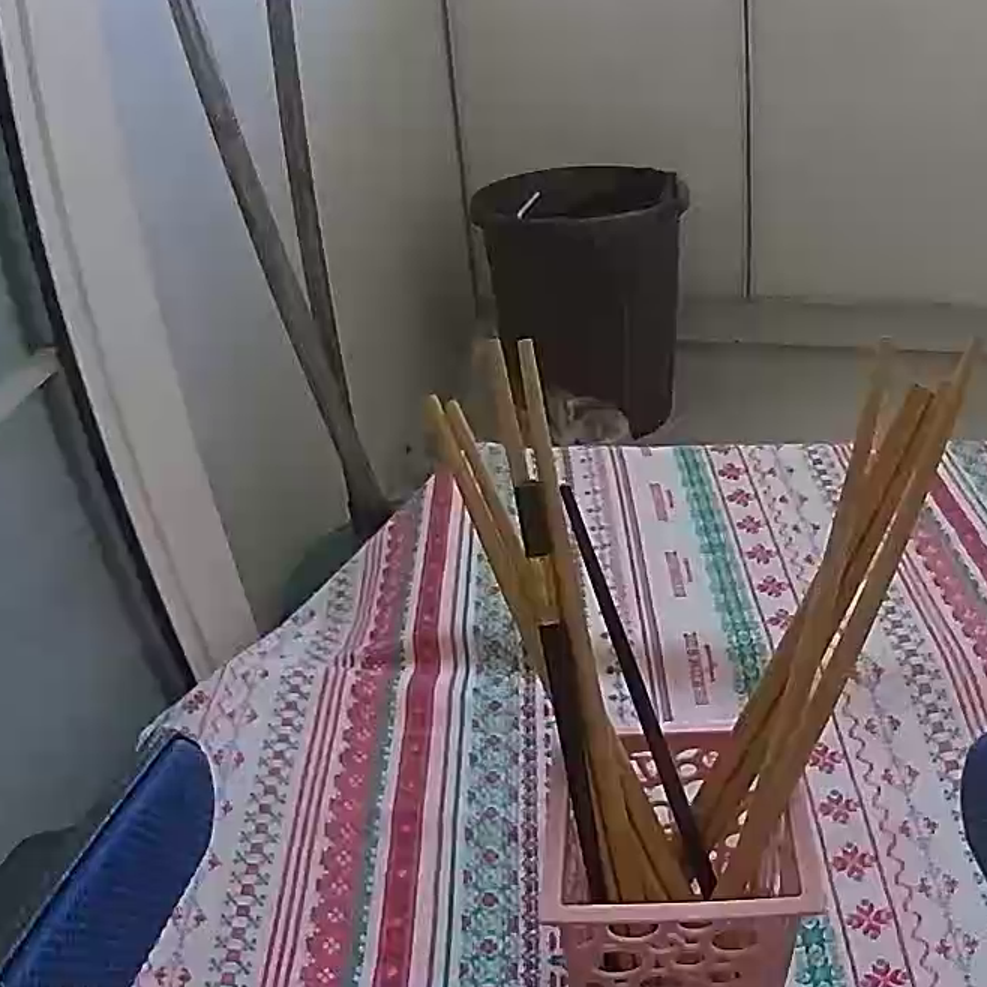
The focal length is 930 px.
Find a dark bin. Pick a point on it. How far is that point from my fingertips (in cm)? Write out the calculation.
Where the fingertips would meet: at (590, 725), depth: about 13.1 cm
Dark bin: at (584, 285), depth: about 100.2 cm
Ahead = object depth - fingertip depth = 100.2 - 13.1 = 87.1 cm
Right of the fingertips: about -0.8 cm
Down from the fingertips: about -25.3 cm
Distance = sqrt(ahead^2 + right^2 + down^2) = sqrt(87.1^2 + (-0.8)^2 + (-25.3)^2) = 90.7 cm
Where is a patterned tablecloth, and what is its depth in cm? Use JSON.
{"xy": [353, 854], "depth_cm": 36.3}
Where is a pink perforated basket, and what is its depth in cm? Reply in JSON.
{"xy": [681, 959], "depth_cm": 24.0}
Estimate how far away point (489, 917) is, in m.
0.335
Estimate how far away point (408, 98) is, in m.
1.037
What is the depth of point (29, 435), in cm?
36.6
